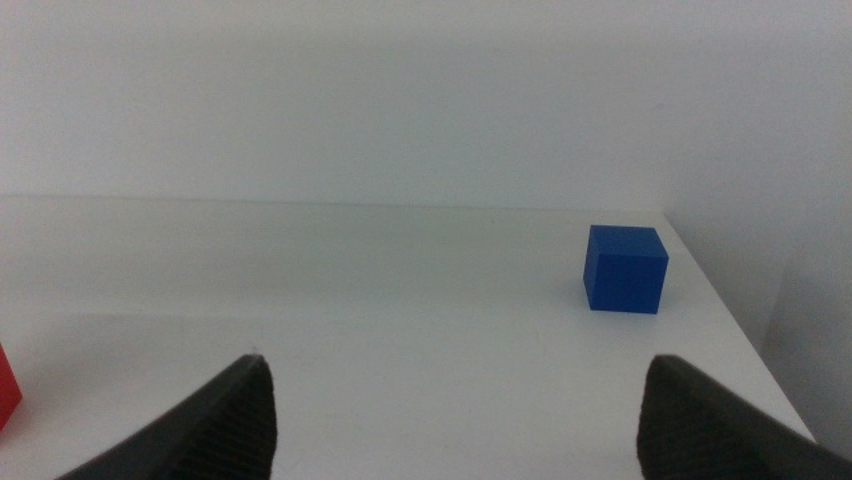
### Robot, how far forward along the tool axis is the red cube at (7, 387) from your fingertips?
I'd say 20.2 cm.

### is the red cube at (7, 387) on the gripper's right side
No.

